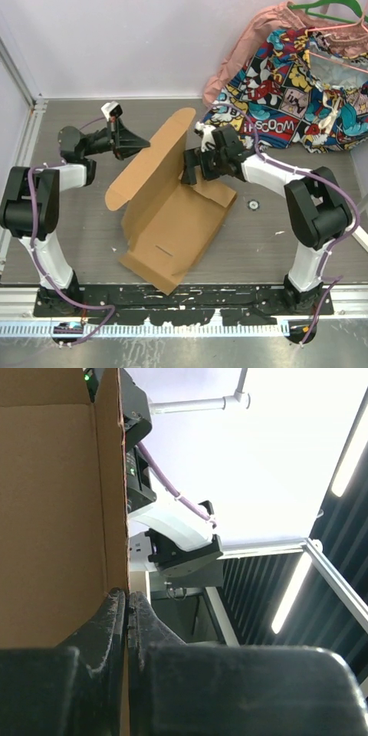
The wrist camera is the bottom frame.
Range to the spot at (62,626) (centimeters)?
18.3

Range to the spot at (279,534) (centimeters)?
113.2

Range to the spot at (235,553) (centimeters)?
111.4

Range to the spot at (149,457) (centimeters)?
38.1

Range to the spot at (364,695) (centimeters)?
250.5

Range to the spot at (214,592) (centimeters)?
466.2

